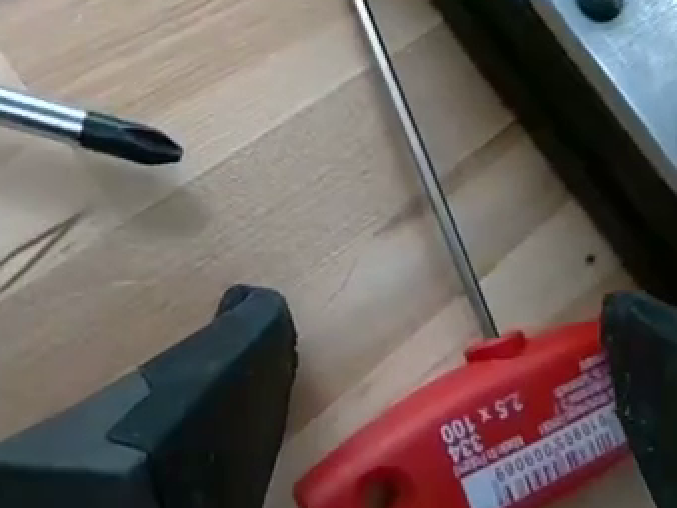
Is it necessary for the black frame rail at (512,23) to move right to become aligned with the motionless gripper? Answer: no
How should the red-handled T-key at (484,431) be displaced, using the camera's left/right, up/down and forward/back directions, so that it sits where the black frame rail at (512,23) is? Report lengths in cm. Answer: right by 0.8, up by 6.8, forward by 2.1
